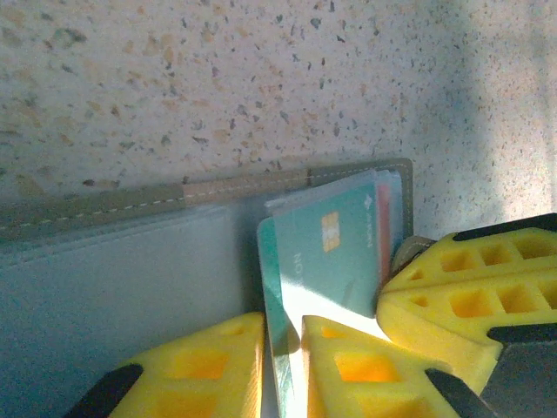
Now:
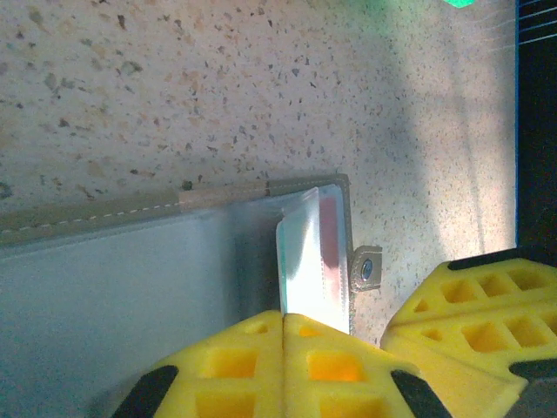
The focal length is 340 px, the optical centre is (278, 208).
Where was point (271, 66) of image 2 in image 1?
[280, 18]
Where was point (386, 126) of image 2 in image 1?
[441, 85]
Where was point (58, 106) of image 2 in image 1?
out of view
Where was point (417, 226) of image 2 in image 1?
[476, 206]
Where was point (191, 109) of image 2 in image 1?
[165, 88]
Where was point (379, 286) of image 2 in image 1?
hidden
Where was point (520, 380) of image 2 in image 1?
moved
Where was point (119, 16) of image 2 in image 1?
out of view
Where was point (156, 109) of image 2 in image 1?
[113, 94]
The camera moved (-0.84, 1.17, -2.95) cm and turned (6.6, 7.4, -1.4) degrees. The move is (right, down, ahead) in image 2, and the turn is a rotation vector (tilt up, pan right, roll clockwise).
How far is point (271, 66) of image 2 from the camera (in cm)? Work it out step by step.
In image 1: (280, 18)
Lens distortion: small
Corrected for the turn = (280, 18) rotated by (-6.6, -7.4, 1.4) degrees = (241, 65)
Shift in x = 241 − 271 = -30 px
Pixels from centre = 241 − 278 = -37 px
Depth = (focal length × move right − pixels from centre × move ahead) / shift = (340 × (-0.84) − (-37) × (-2.95)) / (-30) = (-285.6 − 109.15) / (-30) = -394.75 / (-30) = 13.2 cm
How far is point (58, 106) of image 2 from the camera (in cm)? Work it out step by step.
In image 1: out of view, so can't triangulate
Depth ≈ 8.1 cm
